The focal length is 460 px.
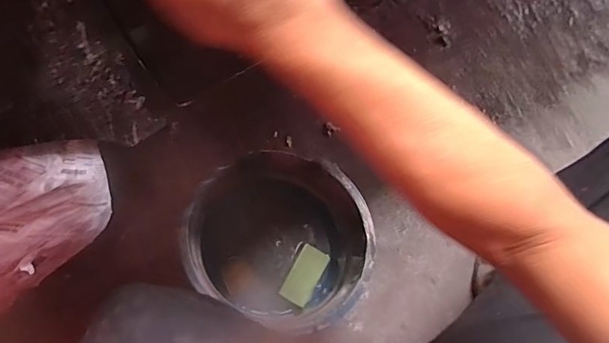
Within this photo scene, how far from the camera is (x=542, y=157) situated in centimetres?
101.1

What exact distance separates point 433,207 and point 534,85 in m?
0.844

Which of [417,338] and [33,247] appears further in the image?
[417,338]

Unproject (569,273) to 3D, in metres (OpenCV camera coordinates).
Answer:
(0.161, 0.064, 0.301)

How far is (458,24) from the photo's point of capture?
3.581ft

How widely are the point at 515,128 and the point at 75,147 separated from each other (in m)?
0.868

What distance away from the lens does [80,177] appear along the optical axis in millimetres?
536

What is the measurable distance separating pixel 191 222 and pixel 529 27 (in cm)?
89.5

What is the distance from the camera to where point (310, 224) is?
31.18 inches

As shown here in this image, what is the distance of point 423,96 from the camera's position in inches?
12.94

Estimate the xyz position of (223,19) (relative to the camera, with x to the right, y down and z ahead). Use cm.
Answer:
(-5.3, -9.6, 29.5)

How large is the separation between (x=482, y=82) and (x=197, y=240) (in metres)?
0.716

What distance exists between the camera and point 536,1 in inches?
44.63

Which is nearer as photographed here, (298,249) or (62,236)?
(62,236)

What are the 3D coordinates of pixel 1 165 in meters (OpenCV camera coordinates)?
(-0.283, -0.006, 0.404)

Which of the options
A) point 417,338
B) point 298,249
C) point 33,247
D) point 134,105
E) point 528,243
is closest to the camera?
point 528,243

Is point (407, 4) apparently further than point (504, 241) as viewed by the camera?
Yes

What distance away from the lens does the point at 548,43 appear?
1098mm

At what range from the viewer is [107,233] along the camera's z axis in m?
0.842

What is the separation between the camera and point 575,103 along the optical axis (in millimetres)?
1046

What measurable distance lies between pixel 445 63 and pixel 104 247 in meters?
0.812

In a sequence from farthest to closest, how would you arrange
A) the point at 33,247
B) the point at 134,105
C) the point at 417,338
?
the point at 417,338 > the point at 33,247 > the point at 134,105

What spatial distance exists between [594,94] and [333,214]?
2.161 feet
